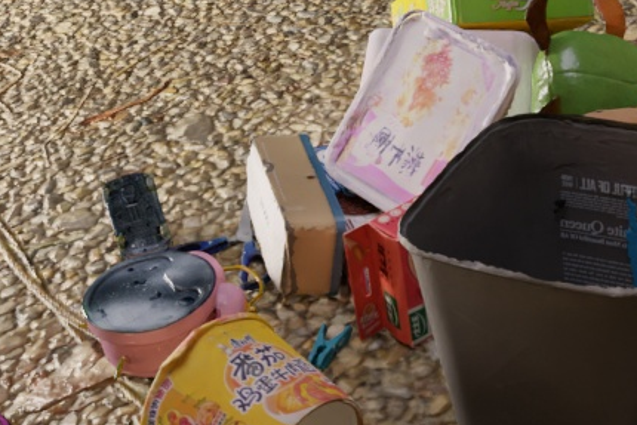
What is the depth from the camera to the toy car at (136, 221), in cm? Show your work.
Edge pixels: (124, 174), (147, 254)
Actual span parallel to the image plane: about 8.1 cm
Span in the image = sqrt((147 - 124)^2 + (254 - 174)^2) = 83 px
Focal length: about 1360 px
Depth = focal length * actual span / span in the image = 1360 * 8.1 / 83 = 132.7 cm
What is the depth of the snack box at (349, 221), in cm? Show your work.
Edge pixels: (309, 137), (346, 285)
Actual span parallel to the image plane: about 14.1 cm
Span in the image = sqrt((346 - 309)^2 + (285 - 137)^2) = 153 px
Depth = focal length * actual span / span in the image = 1360 * 14.1 / 153 = 125.3 cm
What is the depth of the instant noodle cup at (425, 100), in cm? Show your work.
Edge pixels: (470, 31), (377, 210)
Actual span parallel to the image plane: about 18.0 cm
Span in the image = sqrt((470 - 377)^2 + (210 - 31)^2) = 202 px
Depth = focal length * actual span / span in the image = 1360 * 18.0 / 202 = 121.2 cm
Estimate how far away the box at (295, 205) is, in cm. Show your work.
Edge pixels: (295, 134), (295, 295)
Actual span parallel to the image plane: about 14.7 cm
Span in the image = 295 - 134 = 161 px
Depth = focal length * actual span / span in the image = 1360 * 14.7 / 161 = 124.2 cm
